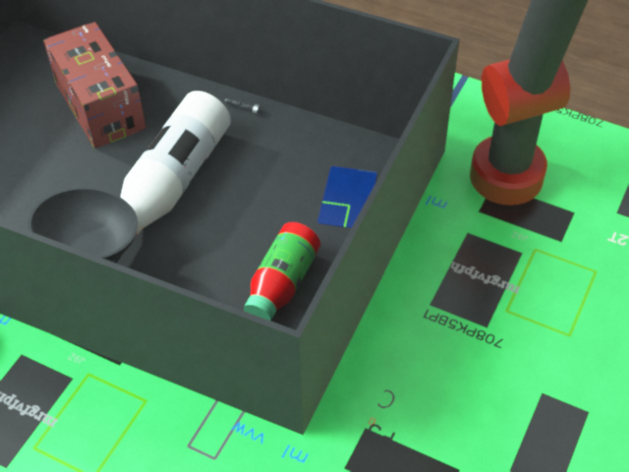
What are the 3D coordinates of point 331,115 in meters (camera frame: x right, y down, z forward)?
(0.021, -0.144, 1.214)

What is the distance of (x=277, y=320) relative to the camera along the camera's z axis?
1039mm

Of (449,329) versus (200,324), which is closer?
(200,324)

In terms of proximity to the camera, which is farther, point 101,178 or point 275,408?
point 101,178

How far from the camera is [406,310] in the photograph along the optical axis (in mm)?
1048

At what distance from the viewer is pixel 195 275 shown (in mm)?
1074

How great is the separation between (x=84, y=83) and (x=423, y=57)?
0.385 metres

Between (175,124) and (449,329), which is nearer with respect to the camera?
(449,329)

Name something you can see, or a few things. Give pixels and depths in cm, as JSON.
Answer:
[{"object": "card", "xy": [345, 196], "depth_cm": 114.0}, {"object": "bowl", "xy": [86, 221], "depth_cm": 105.7}]

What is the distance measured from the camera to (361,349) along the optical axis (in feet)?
3.344

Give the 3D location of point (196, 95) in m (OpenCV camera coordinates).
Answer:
(-0.135, -0.160, 1.159)

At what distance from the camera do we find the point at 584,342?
102.2cm

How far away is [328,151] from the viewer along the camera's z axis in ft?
3.882

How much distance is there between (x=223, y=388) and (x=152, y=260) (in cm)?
19.6

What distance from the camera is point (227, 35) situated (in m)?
1.188

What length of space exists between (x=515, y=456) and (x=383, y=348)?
6.57 inches

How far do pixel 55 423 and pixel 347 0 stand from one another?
1982 millimetres

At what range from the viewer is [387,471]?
36.90 inches
